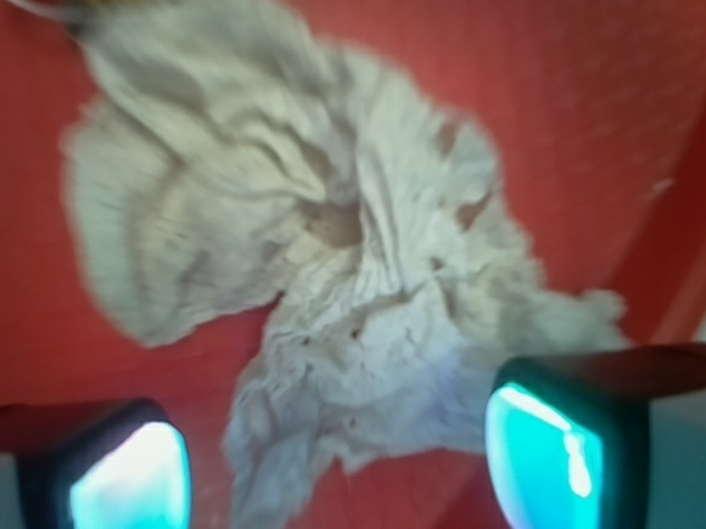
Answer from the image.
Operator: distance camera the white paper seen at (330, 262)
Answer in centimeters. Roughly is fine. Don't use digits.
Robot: seven centimetres
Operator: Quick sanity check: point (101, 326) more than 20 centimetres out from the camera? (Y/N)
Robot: N
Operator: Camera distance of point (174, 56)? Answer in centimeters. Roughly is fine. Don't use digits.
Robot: six centimetres
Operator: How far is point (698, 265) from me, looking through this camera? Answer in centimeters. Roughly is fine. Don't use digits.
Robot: ten centimetres
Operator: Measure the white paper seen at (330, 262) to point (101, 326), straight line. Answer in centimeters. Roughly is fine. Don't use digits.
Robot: five centimetres
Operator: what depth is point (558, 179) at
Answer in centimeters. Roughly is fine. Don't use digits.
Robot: ten centimetres
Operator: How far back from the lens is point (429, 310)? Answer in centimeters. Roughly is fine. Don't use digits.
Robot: seven centimetres
